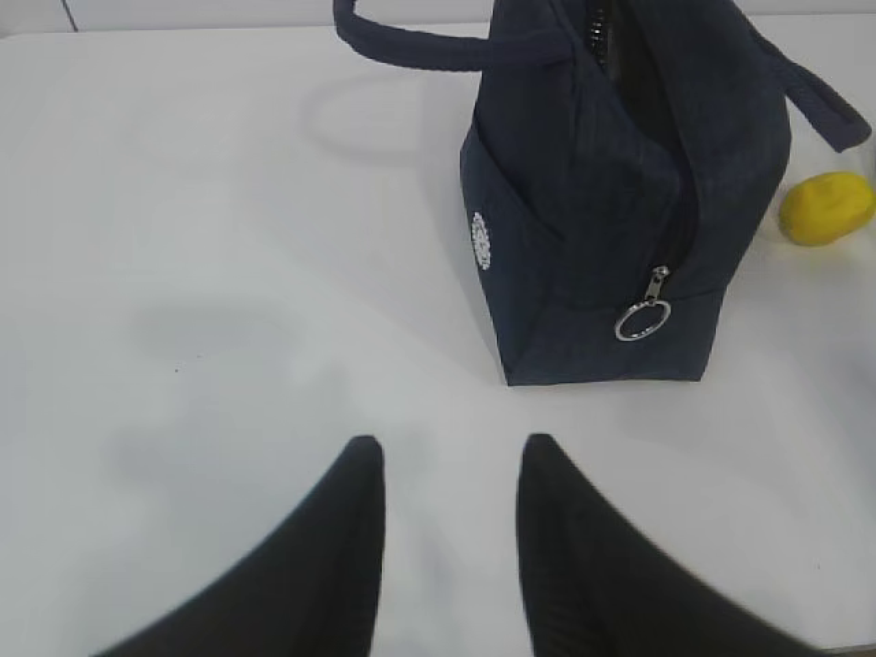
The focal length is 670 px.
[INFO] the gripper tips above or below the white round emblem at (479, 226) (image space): below
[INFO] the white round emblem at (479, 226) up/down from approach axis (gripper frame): 28 mm down
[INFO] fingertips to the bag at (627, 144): 225 mm
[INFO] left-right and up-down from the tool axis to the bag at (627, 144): 81 mm right, then 32 mm up
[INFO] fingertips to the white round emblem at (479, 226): 298 mm
